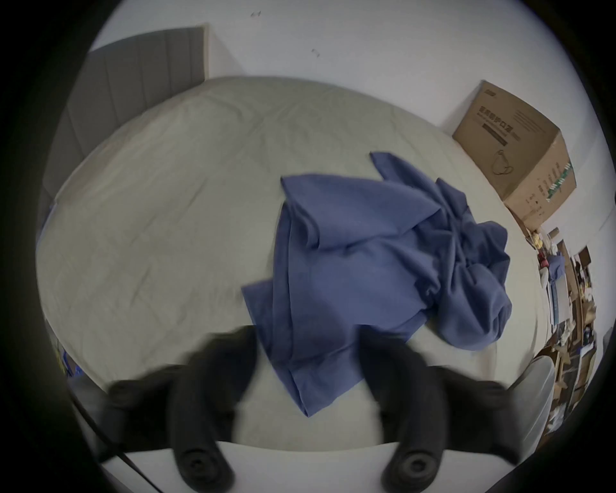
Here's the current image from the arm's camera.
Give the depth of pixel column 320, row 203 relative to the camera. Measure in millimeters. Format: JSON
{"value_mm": 183}
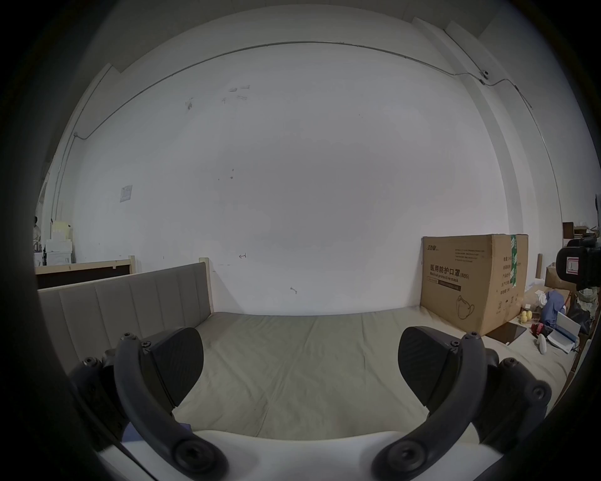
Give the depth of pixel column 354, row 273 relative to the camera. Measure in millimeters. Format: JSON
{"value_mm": 1090}
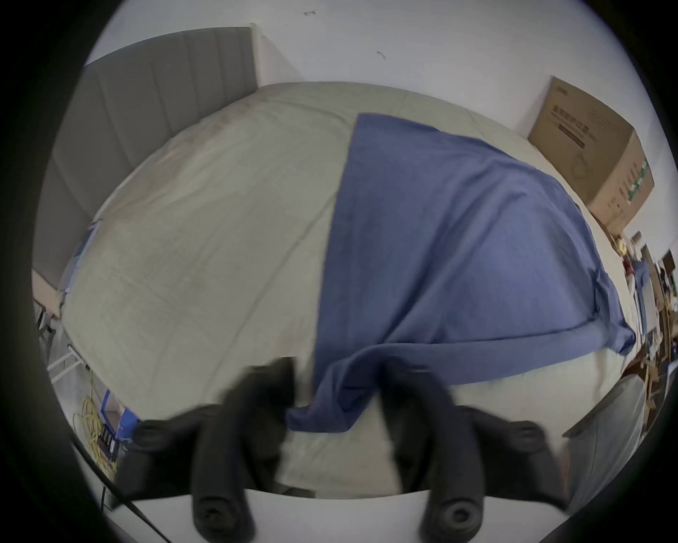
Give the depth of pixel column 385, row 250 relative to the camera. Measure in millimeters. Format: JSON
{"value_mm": 176}
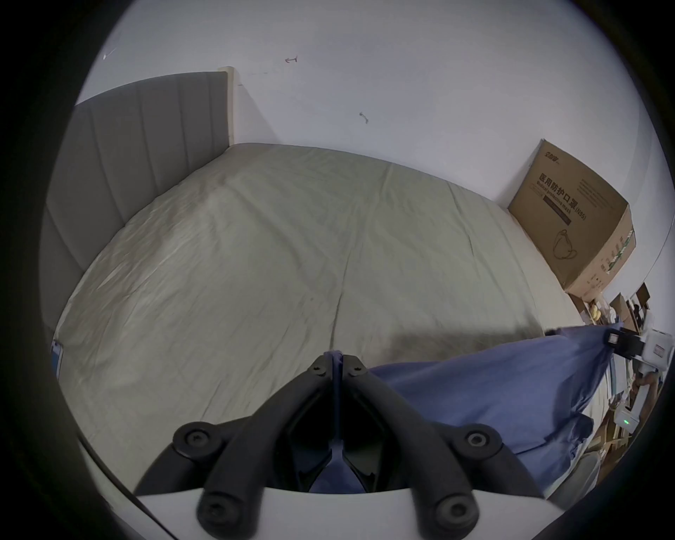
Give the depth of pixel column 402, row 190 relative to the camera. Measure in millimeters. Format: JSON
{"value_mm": 566}
